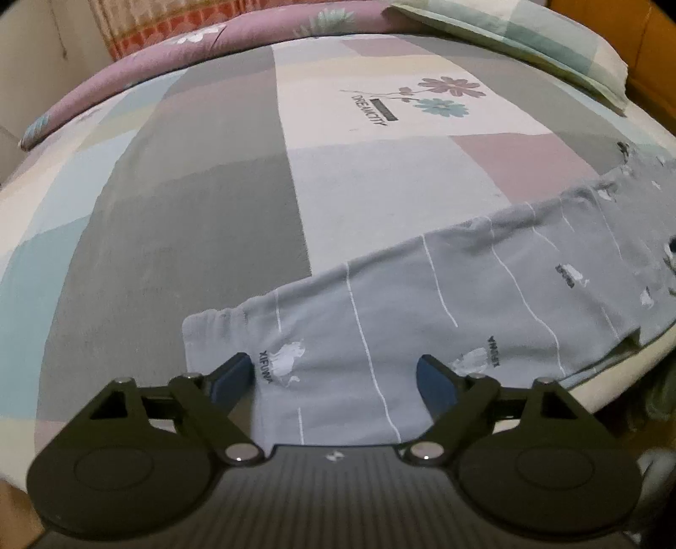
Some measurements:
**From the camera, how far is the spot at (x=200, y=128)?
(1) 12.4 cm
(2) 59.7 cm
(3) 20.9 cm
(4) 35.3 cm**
(4)

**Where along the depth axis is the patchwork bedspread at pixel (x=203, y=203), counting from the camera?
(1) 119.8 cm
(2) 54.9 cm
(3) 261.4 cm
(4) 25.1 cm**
(4)

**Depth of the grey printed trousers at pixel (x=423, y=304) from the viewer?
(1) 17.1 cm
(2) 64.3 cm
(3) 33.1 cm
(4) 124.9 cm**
(1)

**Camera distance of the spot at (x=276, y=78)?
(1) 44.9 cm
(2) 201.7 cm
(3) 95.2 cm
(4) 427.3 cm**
(1)

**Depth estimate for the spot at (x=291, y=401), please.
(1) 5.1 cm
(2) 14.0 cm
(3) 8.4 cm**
(2)

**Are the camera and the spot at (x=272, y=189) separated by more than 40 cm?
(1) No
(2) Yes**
(1)

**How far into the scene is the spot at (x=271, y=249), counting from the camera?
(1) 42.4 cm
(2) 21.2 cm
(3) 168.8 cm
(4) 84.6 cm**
(2)

